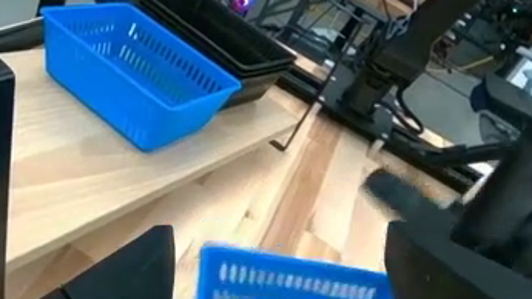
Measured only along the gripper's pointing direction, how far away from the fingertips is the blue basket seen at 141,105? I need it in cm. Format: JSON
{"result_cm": 28.7}

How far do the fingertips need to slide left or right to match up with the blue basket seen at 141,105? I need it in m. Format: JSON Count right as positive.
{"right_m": -0.084}

